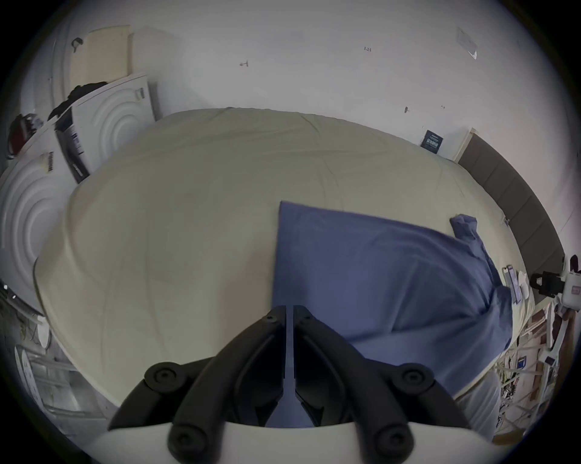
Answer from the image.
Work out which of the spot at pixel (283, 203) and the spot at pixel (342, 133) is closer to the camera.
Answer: spot at pixel (283, 203)
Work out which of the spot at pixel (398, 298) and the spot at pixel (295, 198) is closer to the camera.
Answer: spot at pixel (398, 298)
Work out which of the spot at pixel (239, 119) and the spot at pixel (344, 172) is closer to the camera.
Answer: spot at pixel (344, 172)
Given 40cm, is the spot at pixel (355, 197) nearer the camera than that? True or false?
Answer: True
